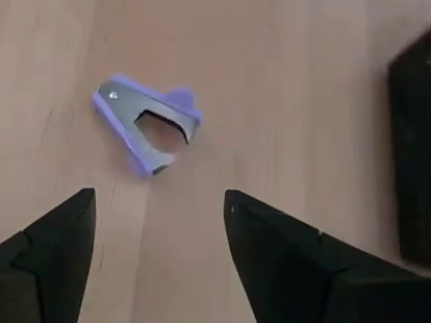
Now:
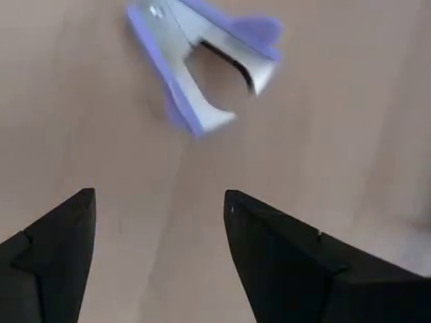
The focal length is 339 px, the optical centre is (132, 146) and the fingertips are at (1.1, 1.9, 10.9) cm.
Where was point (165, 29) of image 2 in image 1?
[119, 105]
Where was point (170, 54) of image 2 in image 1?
[124, 120]
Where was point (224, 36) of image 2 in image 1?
[161, 106]
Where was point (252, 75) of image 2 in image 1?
[184, 129]
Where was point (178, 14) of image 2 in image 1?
[127, 94]
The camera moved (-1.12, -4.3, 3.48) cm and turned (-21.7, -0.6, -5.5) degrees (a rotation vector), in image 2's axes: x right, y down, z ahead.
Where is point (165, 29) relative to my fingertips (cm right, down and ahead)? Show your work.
Match in image 1: (119, 105)
Lens distortion: small
Without the rotation = (119, 105) rotated by (21.7, 0.6, 5.5) degrees = (132, -40)
Disparity in y = -40 - 29 = -69 px
Pixels from centre = -40 - 146 = -186 px
Depth = (focal length × move down - pixels from centre × move ahead) / disparity = (339 × (-4.3) - (-186) × 3.48) / (-69) = (-1457.7 - (-647.28)) / (-69) = -810.42 / (-69) = 11.7 cm
Right of the camera = (x - centre x) × depth / focal length = (165 - 132) × 11.7 / 339 = 1.1 cm
Down from the camera = (y - centre y) × depth / focal length = (29 - 146) × 11.7 / 339 = -4.0 cm
From the fingertips = (right, down, depth) - fingertips = (1.1, -4.0, 11.7) - (1.1, 1.9, 10.9) = (0.0, -5.9, 0.8) cm
Is that point where the fingertips would close? no
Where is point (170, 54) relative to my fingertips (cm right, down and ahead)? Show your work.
Match in image 1: (124, 120)
Lens distortion: small
Without the rotation = (124, 120) rotated by (21.7, 0.6, 5.5) degrees = (136, -20)
Disparity in y = -20 - 54 = -74 px
Pixels from centre = -20 - 146 = -166 px
Depth = (focal length × move down - pixels from centre × move ahead) / disparity = (339 × (-4.3) - (-166) × 3.48) / (-74) = (-1457.7 - (-577.68)) / (-74) = -880.02 / (-74) = 11.9 cm
Right of the camera = (x - centre x) × depth / focal length = (170 - 132) × 11.9 / 339 = 1.3 cm
Down from the camera = (y - centre y) × depth / focal length = (54 - 146) × 11.9 / 339 = -3.2 cm
From the fingertips = (right, down, depth) - fingertips = (1.3, -3.2, 11.9) - (1.1, 1.9, 10.9) = (0.2, -5.1, 1.0) cm
Is that point where the fingertips would close? no
